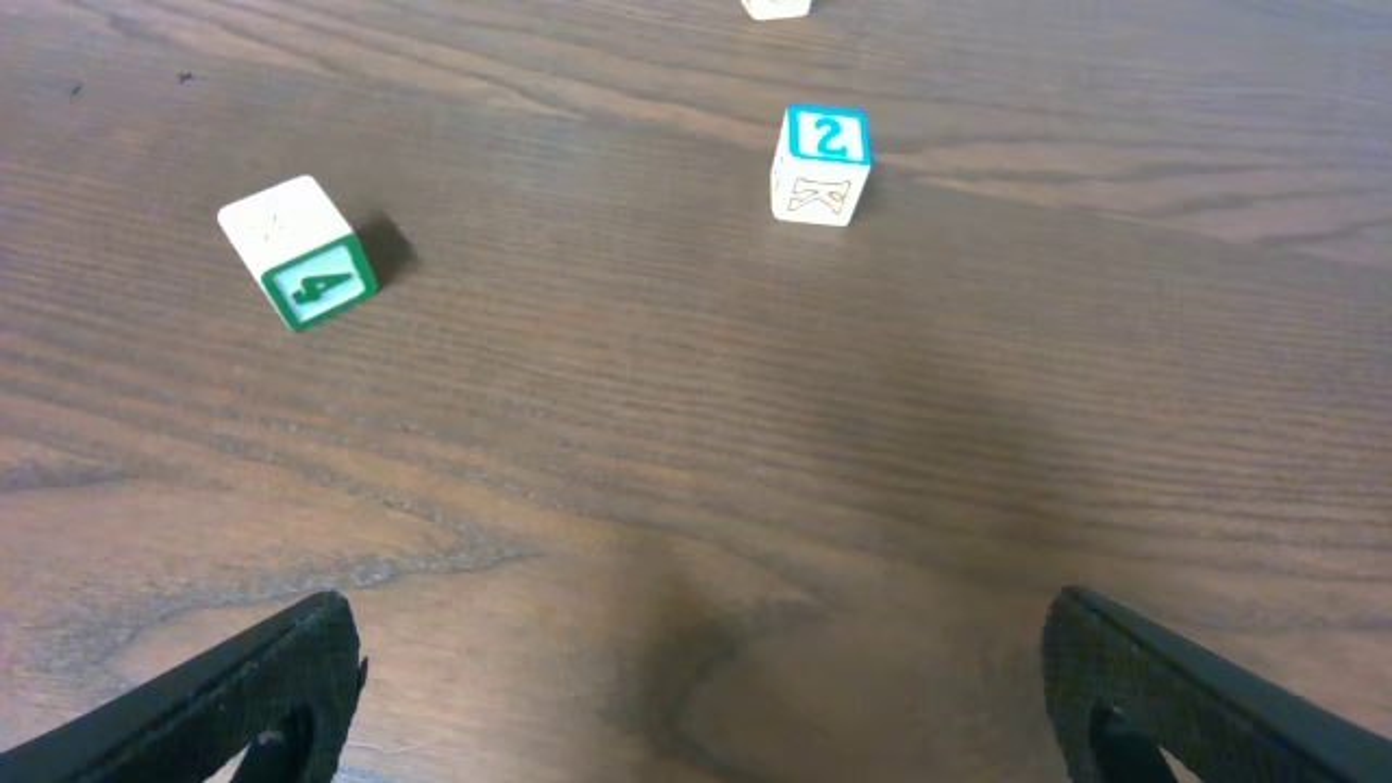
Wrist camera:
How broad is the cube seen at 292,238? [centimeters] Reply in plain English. From the image, the width of the cube seen at 292,238 is estimated at 3.0 cm.
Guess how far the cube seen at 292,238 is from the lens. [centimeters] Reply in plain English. The cube seen at 292,238 has a depth from the camera of 20.7 cm.
